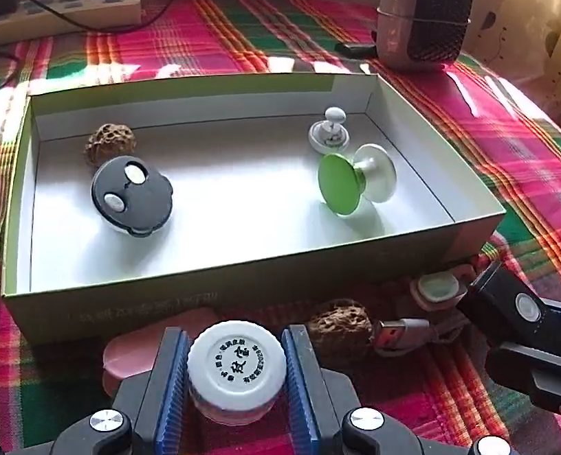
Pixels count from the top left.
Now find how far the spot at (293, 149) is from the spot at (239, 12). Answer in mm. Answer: Around 291 mm
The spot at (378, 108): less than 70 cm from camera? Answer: Yes
